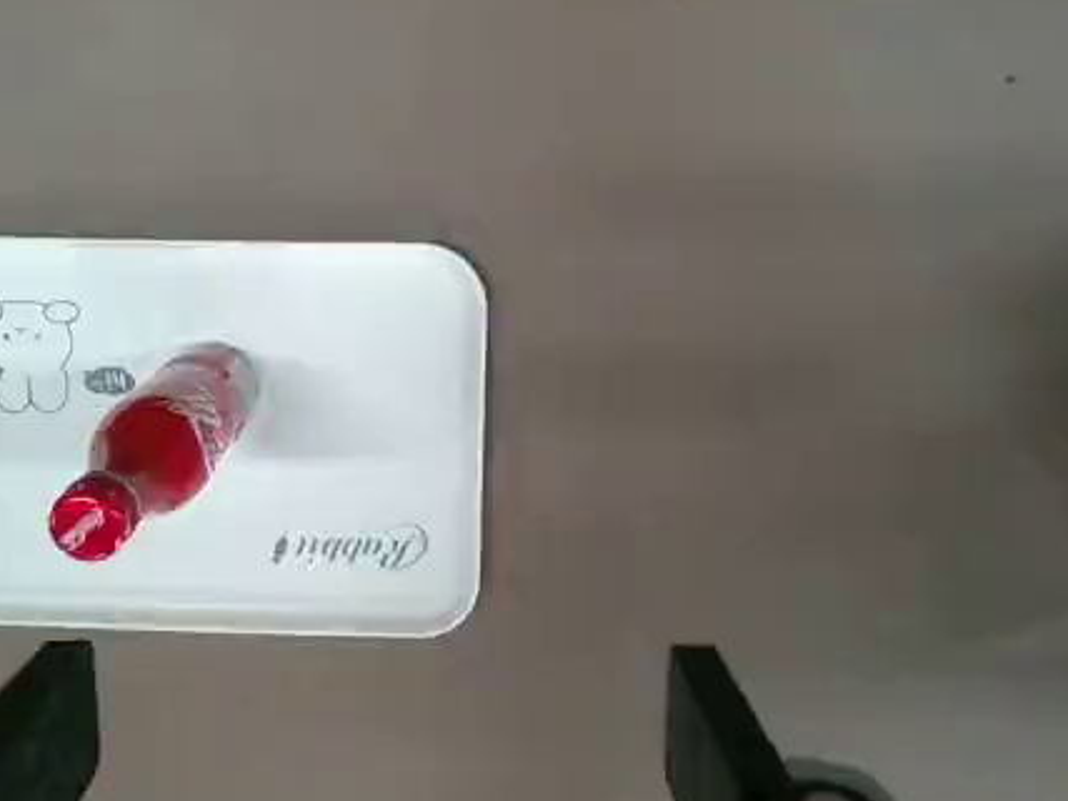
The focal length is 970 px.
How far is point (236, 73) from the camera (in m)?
0.490
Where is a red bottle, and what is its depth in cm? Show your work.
Pixel: (161, 444)
Edge pixels: (111, 411), (195, 494)
Span in the image = √((195 − 111)² + (494 − 411)²) = 118 px
Real span ≈ 5.0 cm
Depth = focal length × real span ÷ span in the image = 970 × 5.0 ÷ 118 = 41.1 cm
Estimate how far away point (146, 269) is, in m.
0.512
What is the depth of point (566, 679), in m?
0.561
